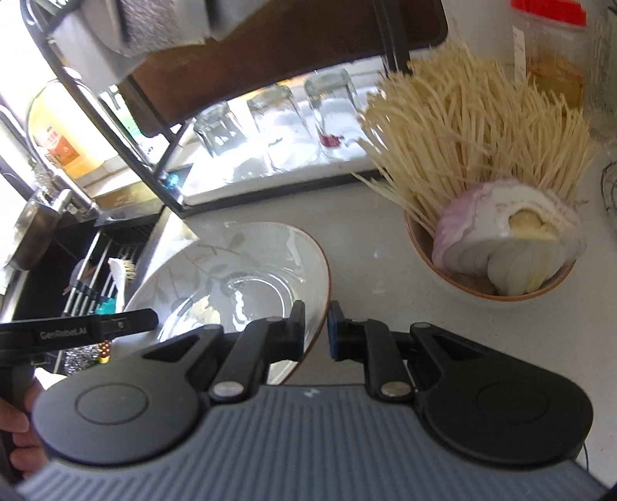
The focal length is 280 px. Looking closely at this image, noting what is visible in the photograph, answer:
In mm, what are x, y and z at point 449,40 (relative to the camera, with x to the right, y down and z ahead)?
(167, -238, 256)

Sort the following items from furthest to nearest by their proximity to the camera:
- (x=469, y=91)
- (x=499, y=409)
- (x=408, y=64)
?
(x=408, y=64), (x=469, y=91), (x=499, y=409)

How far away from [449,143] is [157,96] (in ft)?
1.080

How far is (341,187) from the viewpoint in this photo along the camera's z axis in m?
0.293

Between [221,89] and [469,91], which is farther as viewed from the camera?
[221,89]

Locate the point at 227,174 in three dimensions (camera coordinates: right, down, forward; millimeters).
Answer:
(-111, -81, 356)

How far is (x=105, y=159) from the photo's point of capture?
1.760 ft

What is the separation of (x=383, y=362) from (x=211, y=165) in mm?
368

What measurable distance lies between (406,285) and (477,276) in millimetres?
83

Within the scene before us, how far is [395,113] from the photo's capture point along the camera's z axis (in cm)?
15.6

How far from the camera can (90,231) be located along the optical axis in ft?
1.713

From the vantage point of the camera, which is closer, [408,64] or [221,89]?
[408,64]

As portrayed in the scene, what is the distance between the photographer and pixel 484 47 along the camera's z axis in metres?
0.255

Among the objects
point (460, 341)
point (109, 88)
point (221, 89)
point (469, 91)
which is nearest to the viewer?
point (460, 341)

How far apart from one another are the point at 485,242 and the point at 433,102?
8.8cm

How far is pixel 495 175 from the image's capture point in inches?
5.10

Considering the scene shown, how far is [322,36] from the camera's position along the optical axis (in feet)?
0.749

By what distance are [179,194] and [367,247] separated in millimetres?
256

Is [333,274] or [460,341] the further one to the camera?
[333,274]

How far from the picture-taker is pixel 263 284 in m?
0.201

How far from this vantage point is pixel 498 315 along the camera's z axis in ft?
0.564

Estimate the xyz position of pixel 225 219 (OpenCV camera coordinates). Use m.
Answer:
(-0.101, -0.019, 0.322)

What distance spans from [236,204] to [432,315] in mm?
246
